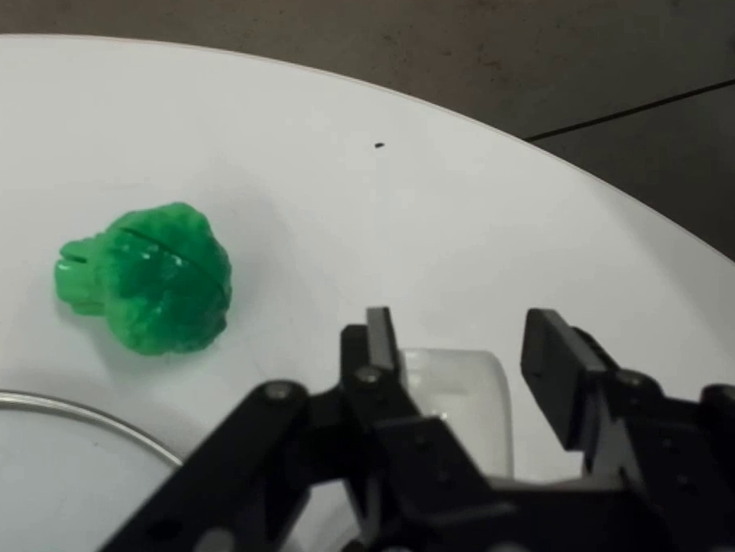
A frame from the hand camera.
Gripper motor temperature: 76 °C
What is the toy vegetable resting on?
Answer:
On the white table.
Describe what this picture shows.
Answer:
A black robot gripper is held over a white, curved-edged table with a green plastic broccoli, a pale translucent object and part of a metal-rimmed round item, with a dark floor beyond.
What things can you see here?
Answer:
A green toy broccoli, a black gripper, a whitish translucent object, part of a round item with a metal rim, and a white table.
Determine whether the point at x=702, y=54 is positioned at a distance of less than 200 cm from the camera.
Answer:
Yes
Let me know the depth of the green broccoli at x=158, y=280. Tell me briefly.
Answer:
Depth: 18.6 cm.
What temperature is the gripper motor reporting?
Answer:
The gripper motor is reporting 76 °C.
